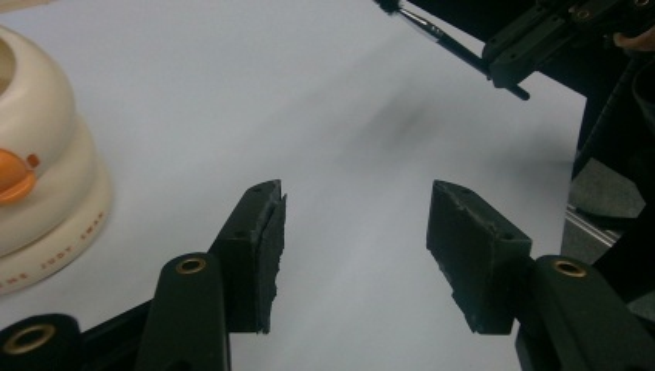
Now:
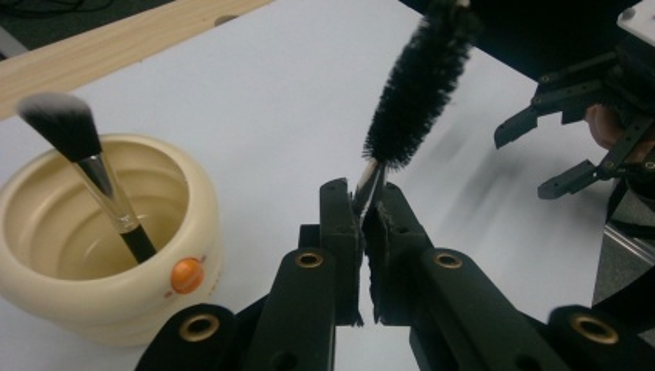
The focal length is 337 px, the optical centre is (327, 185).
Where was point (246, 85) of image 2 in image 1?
[174, 35]
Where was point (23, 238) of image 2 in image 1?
out of view
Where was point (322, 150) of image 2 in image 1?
[256, 100]
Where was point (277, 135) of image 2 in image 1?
[204, 83]
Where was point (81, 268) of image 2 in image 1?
out of view
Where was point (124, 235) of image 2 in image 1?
out of view
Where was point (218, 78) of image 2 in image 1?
[141, 26]
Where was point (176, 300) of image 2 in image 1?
[6, 224]
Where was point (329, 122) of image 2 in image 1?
[267, 74]
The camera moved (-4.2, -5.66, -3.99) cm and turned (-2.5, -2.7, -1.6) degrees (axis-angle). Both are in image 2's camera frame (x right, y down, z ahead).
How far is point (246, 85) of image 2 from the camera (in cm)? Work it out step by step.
Same point in image 1: (174, 35)
Lens distortion: small
Corrected for the turn = (174, 35) rotated by (2.5, 2.7, 1.6) degrees = (194, 16)
Disparity in y = 16 − 85 = -69 px
Pixels from centre = 16 − 185 = -169 px
Depth = (focal length × move down − pixels from centre × move ahead) ÷ disparity = (337 × (-5.66) − (-169) × (-3.99)) ÷ (-69) = (-1907.42 − 674.31) ÷ (-69) = -2581.73 ÷ (-69) = 37.4 cm
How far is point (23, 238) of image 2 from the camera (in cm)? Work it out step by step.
Same point in image 1: out of view, so can't triangulate
Estimated depth ≈ 16.3 cm
